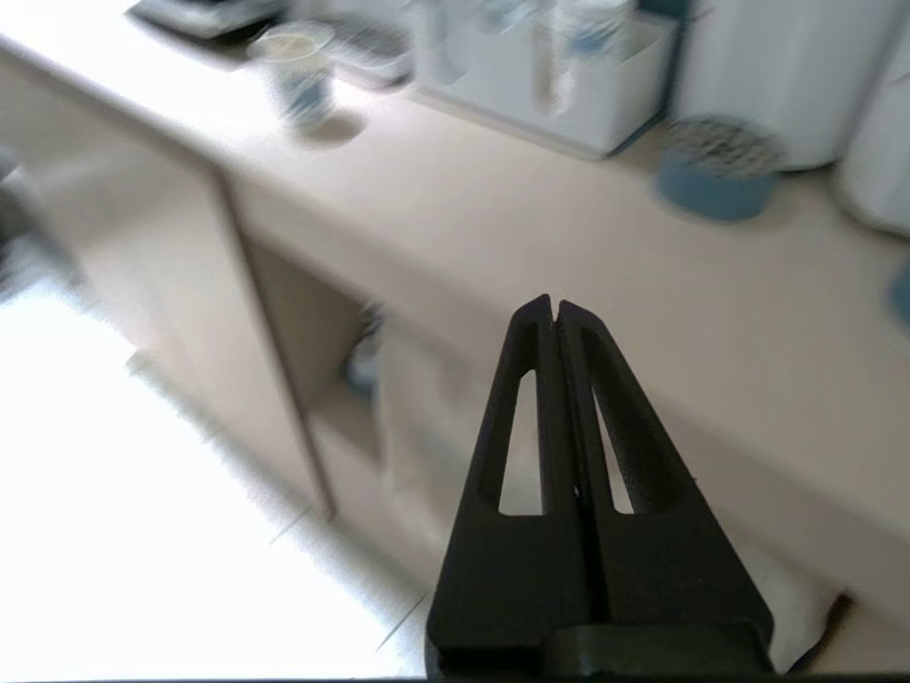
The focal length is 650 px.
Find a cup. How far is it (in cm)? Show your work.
Position in the image: (290, 50)
Edges: (290, 124), (292, 23)
Size in pixels = sqrt((292 - 290)**2 + (124 - 23)**2) = 101 px
Actual size ~ 11.2 cm
Distance = focal length * actual size / size in pixels = 650 * 11.2 / 101 = 72.1 cm
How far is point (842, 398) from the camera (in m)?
0.48
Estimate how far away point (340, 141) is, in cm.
72.3
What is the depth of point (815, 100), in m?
0.61
